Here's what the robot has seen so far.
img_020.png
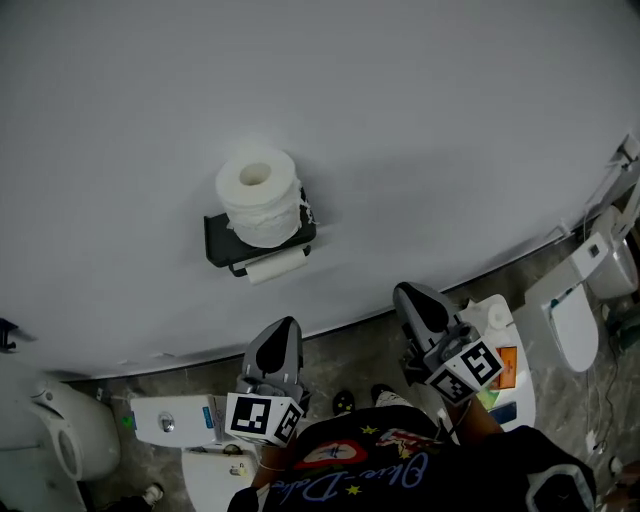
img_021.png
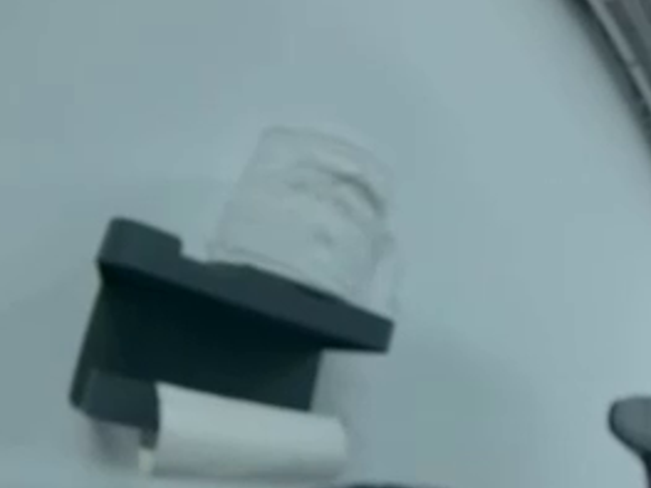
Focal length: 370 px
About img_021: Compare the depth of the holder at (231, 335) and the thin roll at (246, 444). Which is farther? The holder
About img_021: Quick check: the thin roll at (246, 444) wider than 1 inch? Yep
